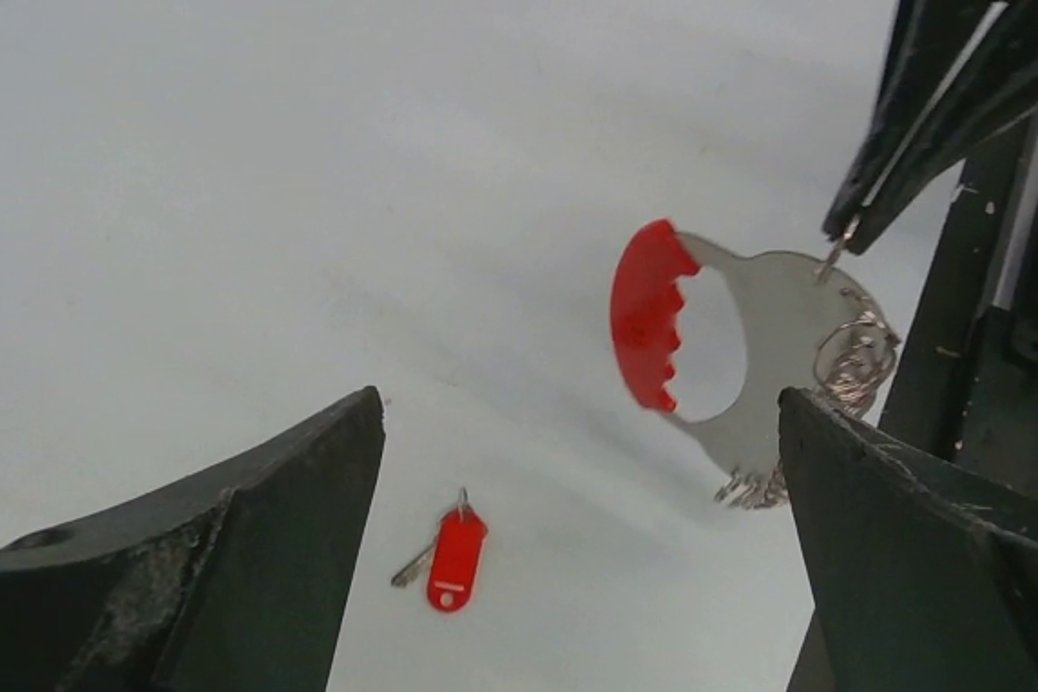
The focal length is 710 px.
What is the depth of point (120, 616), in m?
0.067
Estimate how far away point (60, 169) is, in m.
0.459
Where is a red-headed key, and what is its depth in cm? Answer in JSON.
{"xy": [461, 537], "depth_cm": 35.0}
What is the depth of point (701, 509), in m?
0.368
